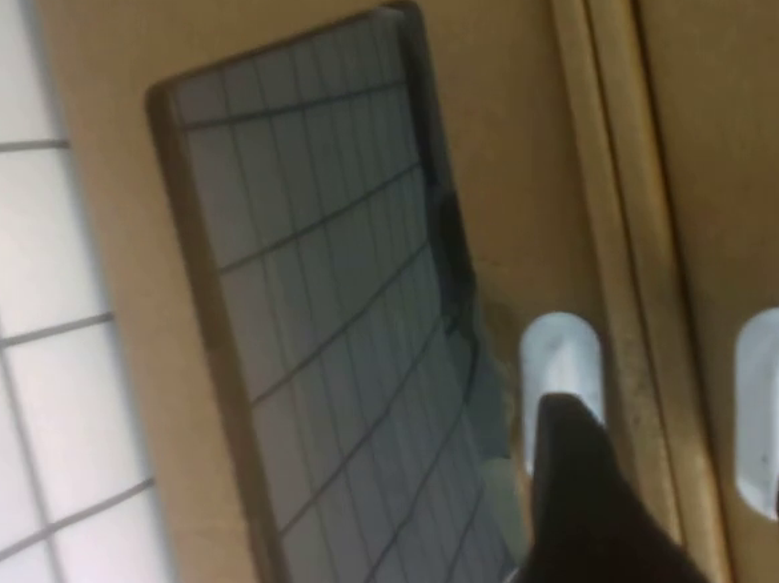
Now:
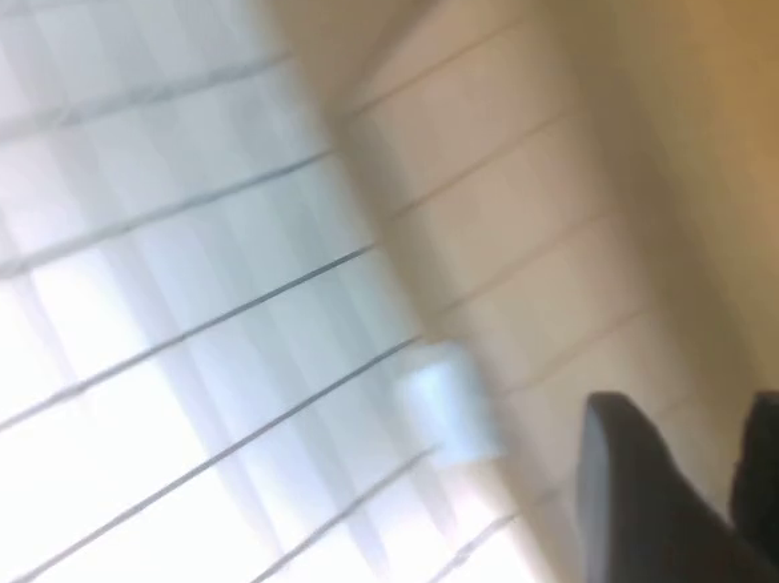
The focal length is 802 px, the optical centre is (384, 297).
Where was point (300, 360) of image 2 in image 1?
out of view
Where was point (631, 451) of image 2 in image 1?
on the gripper
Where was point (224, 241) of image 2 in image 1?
out of view
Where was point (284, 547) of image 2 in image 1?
out of view
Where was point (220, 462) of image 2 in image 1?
out of view
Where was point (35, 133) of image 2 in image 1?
out of view
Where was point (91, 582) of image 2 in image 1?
out of view
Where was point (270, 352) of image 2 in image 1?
out of view
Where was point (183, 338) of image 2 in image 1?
out of view
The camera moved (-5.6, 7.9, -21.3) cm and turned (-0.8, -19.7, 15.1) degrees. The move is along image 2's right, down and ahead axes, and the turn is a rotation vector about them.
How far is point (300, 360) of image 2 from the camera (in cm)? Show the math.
Same point in image 1: out of view, so can't triangulate
Estimated depth ≈ 37.2 cm
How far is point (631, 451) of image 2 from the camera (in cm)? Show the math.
Same point in image 1: it moves with the camera, so can't triangulate
Estimated depth ≈ 9.2 cm
